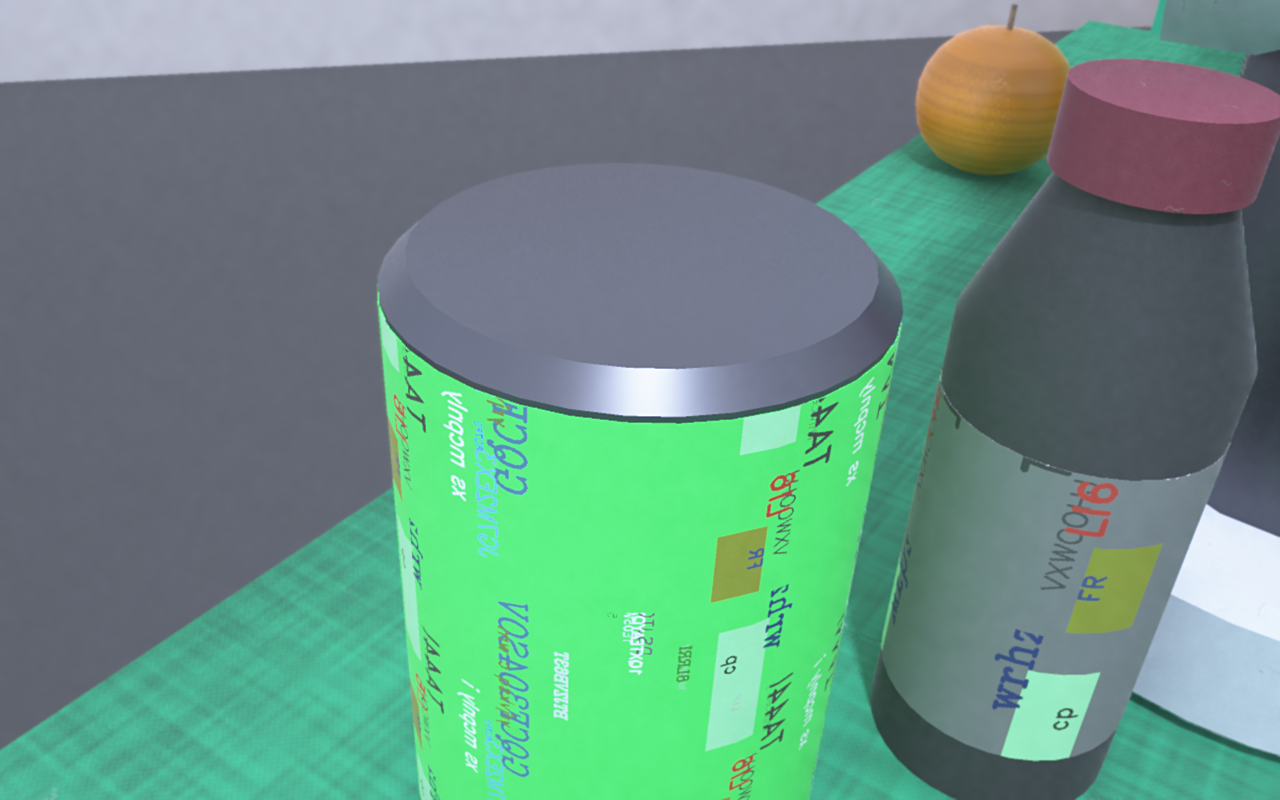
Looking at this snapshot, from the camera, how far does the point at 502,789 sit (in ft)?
0.57

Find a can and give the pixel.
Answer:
(629,479)

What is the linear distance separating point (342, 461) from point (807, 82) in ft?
7.13

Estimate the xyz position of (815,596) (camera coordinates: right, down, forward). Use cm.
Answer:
(2.5, 2.8, 16.2)

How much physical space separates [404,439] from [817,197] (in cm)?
254.5

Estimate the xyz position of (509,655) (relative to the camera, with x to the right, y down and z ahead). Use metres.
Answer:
(-0.018, 0.035, 0.159)

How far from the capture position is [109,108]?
113.80 inches

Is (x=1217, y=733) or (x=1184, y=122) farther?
(x=1217, y=733)

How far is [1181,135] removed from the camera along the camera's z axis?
0.15m

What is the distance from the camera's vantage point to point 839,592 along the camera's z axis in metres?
0.17

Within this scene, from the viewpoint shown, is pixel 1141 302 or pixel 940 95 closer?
pixel 1141 302

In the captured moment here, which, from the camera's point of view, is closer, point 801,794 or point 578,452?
point 578,452

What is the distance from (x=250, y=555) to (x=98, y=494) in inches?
10.55

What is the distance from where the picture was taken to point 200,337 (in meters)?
1.96

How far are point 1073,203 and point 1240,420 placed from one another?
0.09 metres

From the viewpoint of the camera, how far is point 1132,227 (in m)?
0.16

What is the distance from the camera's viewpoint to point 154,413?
5.772 feet

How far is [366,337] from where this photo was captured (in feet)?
6.51
